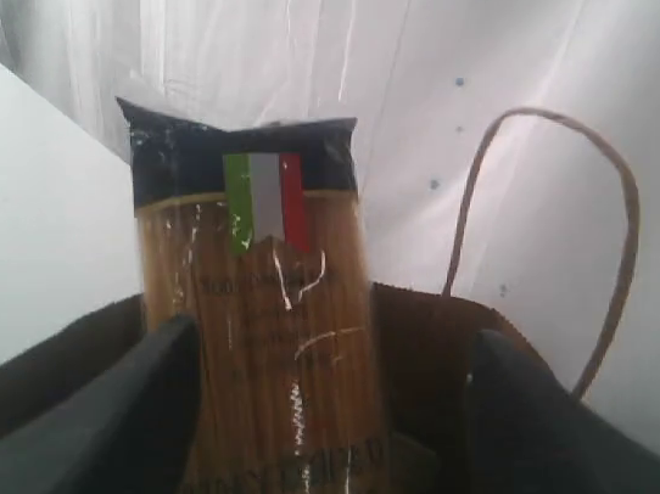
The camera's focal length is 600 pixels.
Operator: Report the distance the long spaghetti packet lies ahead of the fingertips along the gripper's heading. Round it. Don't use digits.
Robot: nine centimetres
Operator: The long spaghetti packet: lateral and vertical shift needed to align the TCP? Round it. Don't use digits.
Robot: three centimetres to the left; zero centimetres up
